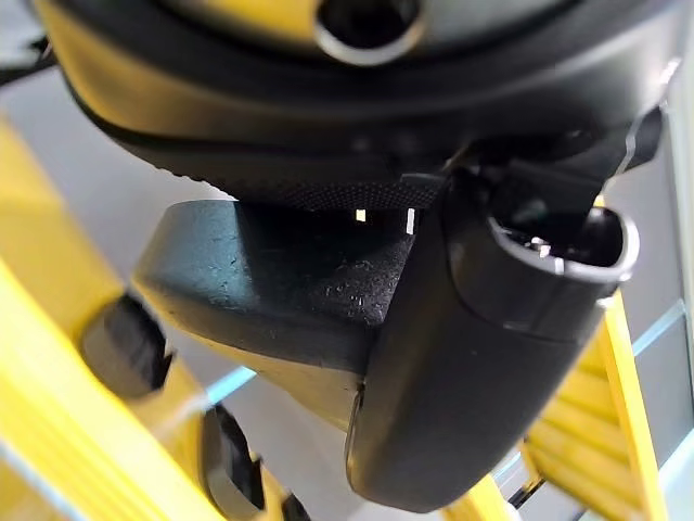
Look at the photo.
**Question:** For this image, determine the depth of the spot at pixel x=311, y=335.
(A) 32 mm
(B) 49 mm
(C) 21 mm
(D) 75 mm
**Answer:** D

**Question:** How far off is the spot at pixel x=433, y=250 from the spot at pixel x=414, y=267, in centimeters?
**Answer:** 0.6 cm

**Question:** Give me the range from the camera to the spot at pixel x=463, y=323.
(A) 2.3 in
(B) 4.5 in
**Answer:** A

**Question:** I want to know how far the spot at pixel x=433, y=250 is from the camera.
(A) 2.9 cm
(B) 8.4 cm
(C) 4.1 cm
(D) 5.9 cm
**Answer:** D

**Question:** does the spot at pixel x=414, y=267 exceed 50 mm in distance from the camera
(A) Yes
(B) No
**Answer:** A

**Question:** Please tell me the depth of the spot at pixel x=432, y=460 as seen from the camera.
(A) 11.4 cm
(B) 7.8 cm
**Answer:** B

